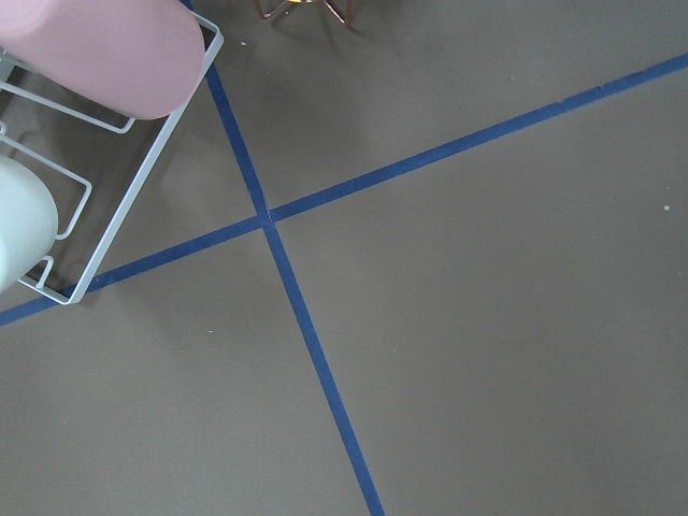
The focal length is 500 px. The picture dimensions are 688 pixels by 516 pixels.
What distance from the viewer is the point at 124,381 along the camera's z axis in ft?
1.22

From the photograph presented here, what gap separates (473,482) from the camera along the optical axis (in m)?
0.37

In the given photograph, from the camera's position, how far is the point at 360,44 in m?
0.37

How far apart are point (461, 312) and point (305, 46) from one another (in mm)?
229

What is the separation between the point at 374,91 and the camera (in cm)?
37.1

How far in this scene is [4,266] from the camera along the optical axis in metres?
0.25

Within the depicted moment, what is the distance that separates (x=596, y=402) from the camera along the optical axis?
1.221ft

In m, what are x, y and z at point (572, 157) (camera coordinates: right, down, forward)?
(0.169, -0.077, 0.371)

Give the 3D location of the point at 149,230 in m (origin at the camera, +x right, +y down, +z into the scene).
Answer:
(-0.145, -0.023, 0.372)

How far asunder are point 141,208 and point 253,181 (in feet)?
0.28

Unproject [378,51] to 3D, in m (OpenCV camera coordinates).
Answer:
(0.026, -0.156, 0.371)

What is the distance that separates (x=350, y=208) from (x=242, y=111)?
0.11m

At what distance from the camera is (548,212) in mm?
371

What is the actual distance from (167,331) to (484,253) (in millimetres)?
243

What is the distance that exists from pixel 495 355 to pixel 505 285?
0.05 metres

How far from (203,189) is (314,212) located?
3.31 inches

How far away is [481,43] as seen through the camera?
37.1 cm

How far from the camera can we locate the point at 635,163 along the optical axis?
0.37m
